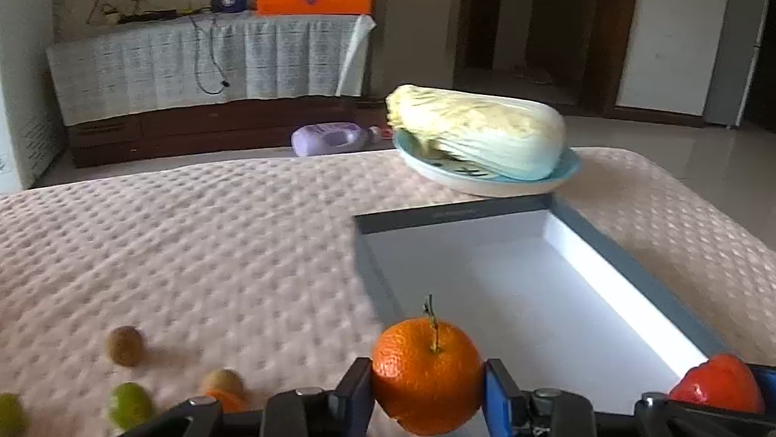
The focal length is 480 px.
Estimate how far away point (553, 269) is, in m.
0.373
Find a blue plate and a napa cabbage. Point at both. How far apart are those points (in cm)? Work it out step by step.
Blue plate: pixel (566, 170), depth ≈ 49.0 cm
Napa cabbage: pixel (475, 130), depth ≈ 47.8 cm
Difference across the image ≈ 10.4 cm
Depth difference = 49.0 - 47.8 = 1.2 cm
Straight-line distance = √(difference across the image² + depth difference²) = √(10.4² + 1.2²) = 10.5 cm
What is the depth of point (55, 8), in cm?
136.1
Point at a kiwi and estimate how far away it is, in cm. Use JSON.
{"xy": [125, 345], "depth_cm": 24.1}
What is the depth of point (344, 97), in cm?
168.6
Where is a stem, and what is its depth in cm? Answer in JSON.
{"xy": [435, 328], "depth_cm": 15.0}
